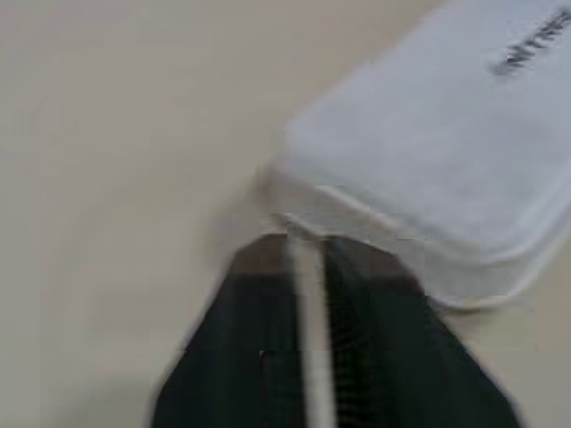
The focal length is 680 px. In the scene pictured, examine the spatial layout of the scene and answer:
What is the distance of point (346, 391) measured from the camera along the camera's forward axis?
76 mm

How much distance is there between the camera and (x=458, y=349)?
0.072m

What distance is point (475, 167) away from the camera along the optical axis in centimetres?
17.3

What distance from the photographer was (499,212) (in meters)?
0.162

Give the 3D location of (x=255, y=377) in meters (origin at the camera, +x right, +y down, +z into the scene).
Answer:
(-0.003, 0.016, 0.066)

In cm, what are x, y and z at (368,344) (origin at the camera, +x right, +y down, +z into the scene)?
(0.8, 1.3, 6.9)

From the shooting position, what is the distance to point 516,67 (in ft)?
0.661

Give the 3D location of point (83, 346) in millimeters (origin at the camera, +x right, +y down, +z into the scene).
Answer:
(-53, 35, 174)

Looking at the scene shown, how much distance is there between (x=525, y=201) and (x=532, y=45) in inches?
2.74

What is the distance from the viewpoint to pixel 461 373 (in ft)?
0.226

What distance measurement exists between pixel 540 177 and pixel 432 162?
0.026 m

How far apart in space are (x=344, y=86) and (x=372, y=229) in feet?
0.166

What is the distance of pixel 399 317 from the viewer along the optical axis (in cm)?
7.3

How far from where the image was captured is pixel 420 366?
67 millimetres

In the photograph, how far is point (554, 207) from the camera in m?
0.165

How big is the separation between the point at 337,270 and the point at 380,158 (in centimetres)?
9.8
